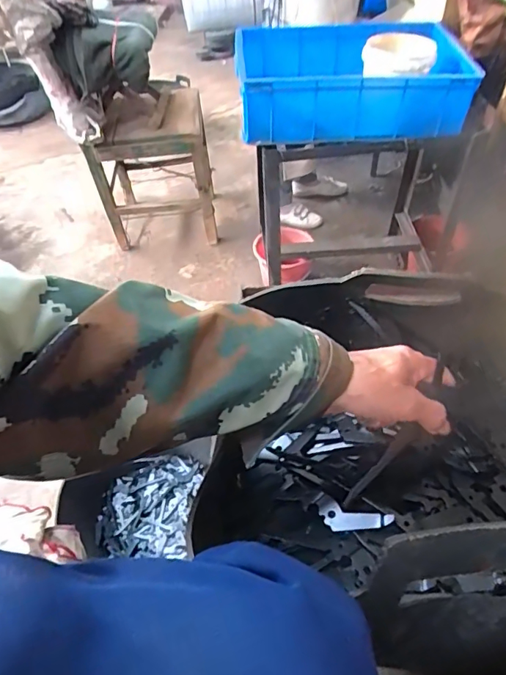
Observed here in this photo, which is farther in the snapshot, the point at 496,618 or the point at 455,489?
the point at 455,489

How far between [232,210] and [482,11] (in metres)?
1.21

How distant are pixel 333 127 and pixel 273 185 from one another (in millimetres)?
216

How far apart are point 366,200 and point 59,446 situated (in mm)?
2150

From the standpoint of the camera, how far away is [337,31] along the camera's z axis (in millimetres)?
1235

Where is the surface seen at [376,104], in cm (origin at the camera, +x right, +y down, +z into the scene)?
(27.1, -51.2, 104.6)

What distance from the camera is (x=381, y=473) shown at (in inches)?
16.21

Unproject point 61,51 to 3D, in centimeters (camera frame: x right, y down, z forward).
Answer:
(-57.8, -86.5, 144.1)

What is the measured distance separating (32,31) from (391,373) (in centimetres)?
157.2

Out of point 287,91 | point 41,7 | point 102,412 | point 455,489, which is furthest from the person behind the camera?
point 41,7

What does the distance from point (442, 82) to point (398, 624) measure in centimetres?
104.9

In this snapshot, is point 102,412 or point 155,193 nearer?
point 102,412

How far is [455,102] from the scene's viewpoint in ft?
3.45

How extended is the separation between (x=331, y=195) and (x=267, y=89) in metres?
1.22

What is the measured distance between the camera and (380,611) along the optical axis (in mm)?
301

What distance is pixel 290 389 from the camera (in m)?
0.34

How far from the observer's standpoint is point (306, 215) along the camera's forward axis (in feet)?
6.68

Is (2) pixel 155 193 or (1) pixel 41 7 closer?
(1) pixel 41 7

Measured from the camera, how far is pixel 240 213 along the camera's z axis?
2177 mm

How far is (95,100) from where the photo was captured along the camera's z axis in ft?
5.09

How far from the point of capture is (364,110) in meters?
1.06

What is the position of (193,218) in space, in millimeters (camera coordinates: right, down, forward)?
(-253, -504, 2015)

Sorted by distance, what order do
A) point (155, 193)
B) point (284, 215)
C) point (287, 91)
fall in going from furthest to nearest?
1. point (155, 193)
2. point (284, 215)
3. point (287, 91)
